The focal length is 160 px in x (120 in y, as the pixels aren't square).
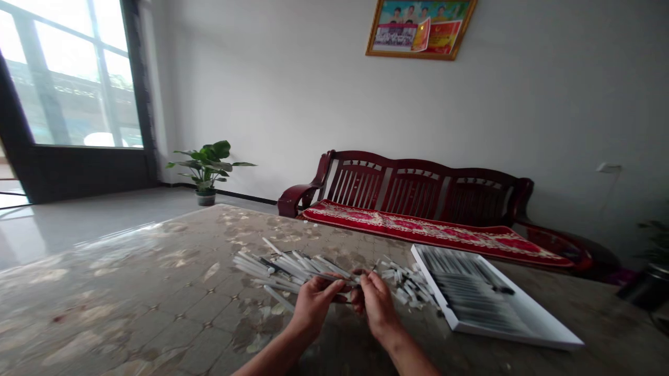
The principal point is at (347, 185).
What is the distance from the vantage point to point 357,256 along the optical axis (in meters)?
0.537

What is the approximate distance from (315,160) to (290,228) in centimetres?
101.6

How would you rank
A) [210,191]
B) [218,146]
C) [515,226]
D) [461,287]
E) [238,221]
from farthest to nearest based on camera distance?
[210,191] > [218,146] > [515,226] > [238,221] > [461,287]

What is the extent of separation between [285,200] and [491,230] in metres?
1.637

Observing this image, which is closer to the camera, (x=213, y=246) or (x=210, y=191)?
(x=213, y=246)

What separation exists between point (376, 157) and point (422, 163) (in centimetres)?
41.7

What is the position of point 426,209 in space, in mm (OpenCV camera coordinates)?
(692, 277, 1441)

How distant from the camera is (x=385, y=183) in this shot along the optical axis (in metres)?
1.467

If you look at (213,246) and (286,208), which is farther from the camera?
(286,208)

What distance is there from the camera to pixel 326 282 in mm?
341

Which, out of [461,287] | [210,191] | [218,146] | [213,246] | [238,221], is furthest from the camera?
[210,191]

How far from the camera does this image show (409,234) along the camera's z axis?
0.977 meters

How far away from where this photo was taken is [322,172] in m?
1.518

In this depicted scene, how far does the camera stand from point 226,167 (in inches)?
54.38

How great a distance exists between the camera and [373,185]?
148.0cm

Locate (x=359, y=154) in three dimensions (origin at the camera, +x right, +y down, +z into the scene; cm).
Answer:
(11.0, -37.6, 149.0)

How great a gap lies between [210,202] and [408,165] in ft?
6.730

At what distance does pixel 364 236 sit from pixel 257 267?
0.391m

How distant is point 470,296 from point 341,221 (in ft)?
2.358

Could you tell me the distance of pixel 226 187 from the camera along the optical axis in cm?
166.5

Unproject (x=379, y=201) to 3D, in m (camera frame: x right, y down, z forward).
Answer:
(0.285, 0.184, 1.459)

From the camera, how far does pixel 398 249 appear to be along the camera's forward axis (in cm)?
62.2

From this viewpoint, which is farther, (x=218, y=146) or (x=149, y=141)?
(x=149, y=141)
